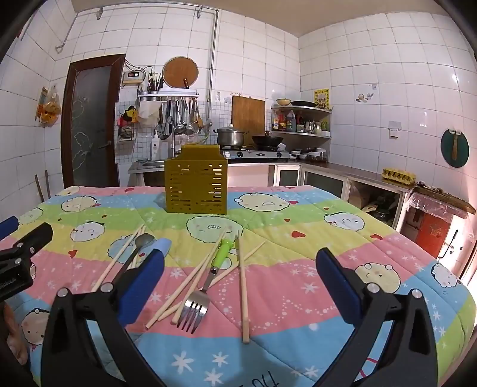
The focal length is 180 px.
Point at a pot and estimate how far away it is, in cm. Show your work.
Pixel: (229, 136)
Opposite edges: (230, 126), (230, 146)
Size in the image = 146 - 126 = 20 px
Actual size ≈ 17.5 cm
Depth = focal length · actual size / size in the image = 180 · 17.5 / 20 = 157.5 cm
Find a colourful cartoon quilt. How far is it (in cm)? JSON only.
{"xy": [298, 329], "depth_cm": 14.2}
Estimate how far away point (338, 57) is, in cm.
153.1
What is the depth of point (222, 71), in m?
1.670
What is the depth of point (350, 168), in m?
1.689
